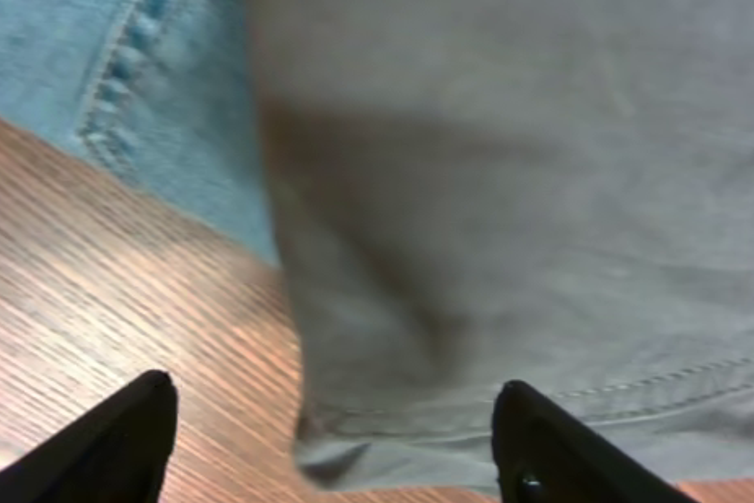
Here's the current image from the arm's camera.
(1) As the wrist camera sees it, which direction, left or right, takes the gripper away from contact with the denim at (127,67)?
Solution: right
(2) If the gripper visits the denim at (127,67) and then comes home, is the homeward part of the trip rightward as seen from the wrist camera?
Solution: yes
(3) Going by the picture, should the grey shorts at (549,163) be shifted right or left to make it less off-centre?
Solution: left
